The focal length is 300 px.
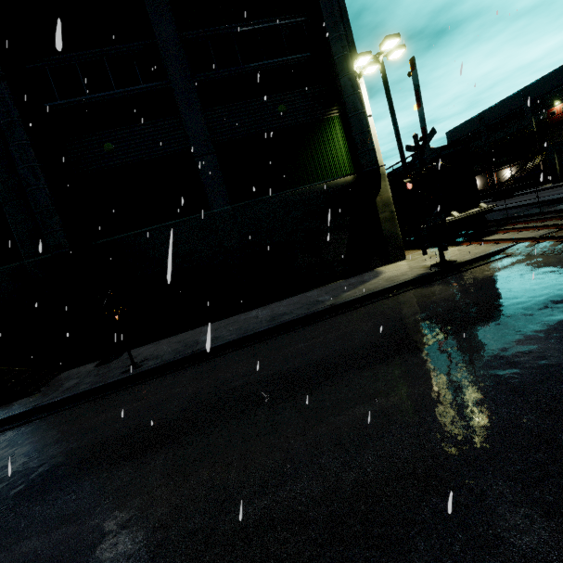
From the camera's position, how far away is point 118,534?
12.2ft

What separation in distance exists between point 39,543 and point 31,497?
1476mm

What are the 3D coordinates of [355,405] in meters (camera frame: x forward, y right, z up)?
(4.94, 1.23, -2.08)

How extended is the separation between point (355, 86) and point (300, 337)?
1143cm

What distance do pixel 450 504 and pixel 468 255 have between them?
12.1 metres

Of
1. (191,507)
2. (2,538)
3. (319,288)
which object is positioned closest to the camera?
(191,507)

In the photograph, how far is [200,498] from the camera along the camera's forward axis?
154 inches

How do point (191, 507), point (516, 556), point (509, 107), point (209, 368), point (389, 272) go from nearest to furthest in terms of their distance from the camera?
point (516, 556), point (191, 507), point (209, 368), point (389, 272), point (509, 107)

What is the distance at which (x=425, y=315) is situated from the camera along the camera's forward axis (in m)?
7.95

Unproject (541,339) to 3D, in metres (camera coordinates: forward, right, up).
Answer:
(5.30, 4.62, -1.03)

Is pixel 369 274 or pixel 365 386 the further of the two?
pixel 369 274

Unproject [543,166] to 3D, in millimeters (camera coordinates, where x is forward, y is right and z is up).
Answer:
(46681, 40809, 17870)

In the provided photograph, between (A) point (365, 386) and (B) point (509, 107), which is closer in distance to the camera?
(A) point (365, 386)

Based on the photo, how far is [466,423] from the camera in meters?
3.89

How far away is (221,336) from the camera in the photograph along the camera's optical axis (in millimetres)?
11053

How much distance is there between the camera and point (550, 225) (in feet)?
41.6

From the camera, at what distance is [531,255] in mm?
10624

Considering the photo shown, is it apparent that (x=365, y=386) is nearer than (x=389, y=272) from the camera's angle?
Yes

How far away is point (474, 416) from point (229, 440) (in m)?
3.71

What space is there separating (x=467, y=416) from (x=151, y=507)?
14.6 feet

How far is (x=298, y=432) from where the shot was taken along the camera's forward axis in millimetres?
4681

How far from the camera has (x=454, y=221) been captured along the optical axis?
49.4 ft

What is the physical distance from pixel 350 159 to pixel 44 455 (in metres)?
15.6
